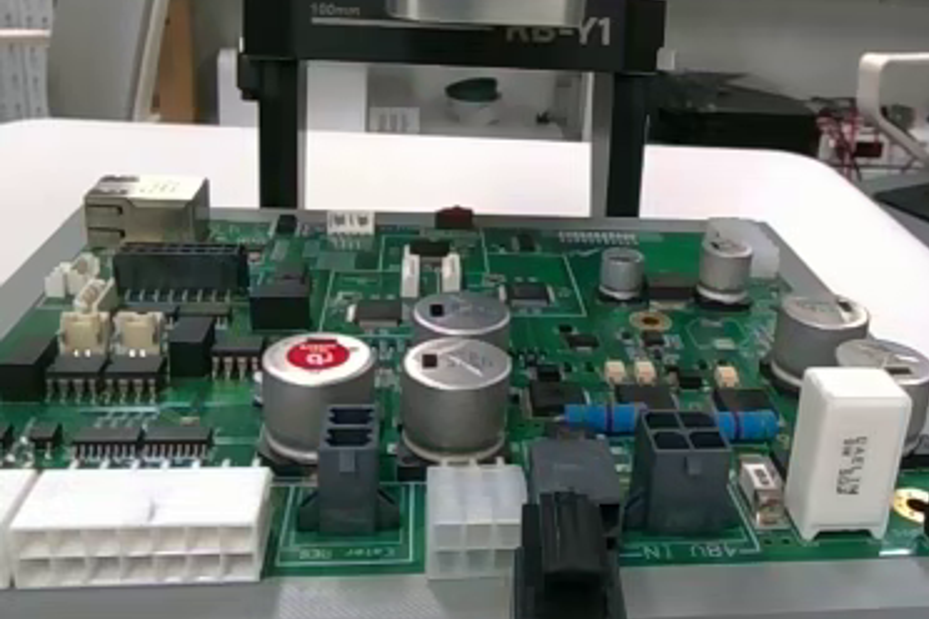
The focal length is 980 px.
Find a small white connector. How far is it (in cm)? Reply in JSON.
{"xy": [463, 517], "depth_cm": 13.9}
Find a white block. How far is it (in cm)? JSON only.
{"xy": [847, 453], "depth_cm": 14.7}
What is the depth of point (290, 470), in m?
0.16
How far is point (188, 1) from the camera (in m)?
2.65
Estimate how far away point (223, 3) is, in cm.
268.8
